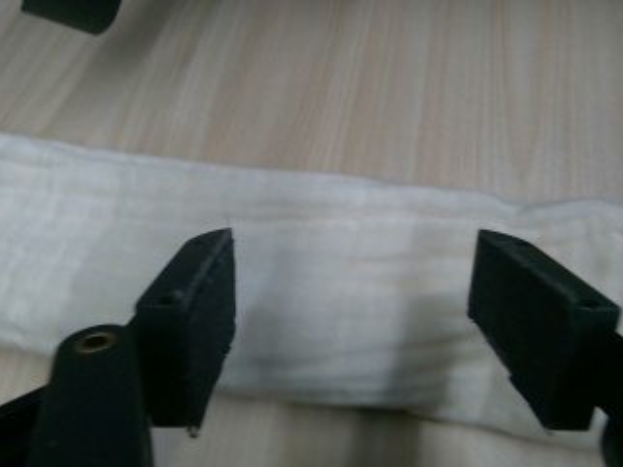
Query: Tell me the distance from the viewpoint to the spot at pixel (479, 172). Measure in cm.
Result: Seen from the camera, the spot at pixel (479, 172) lies at a depth of 15.7 centimeters.
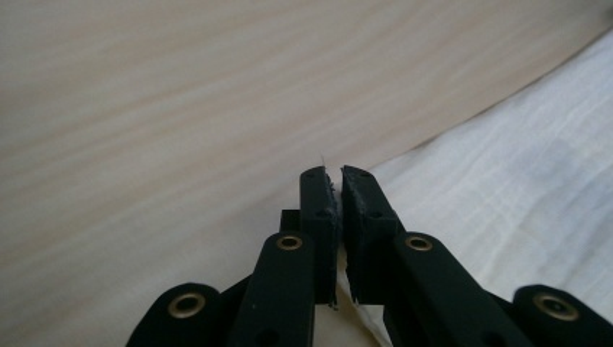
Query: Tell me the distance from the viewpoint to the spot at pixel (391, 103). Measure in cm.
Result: Seen from the camera, the spot at pixel (391, 103) lies at a depth of 17.4 centimeters.
